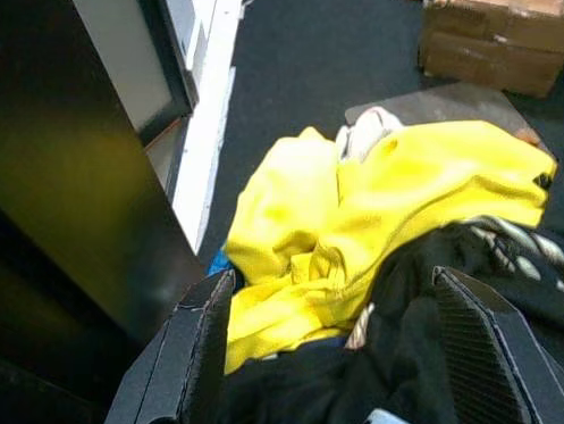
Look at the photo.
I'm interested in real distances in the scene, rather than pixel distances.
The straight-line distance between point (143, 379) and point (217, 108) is 0.99m.
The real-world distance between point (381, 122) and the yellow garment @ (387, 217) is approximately 0.09m.
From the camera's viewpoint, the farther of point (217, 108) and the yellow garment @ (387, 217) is point (217, 108).
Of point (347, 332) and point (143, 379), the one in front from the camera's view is point (143, 379).
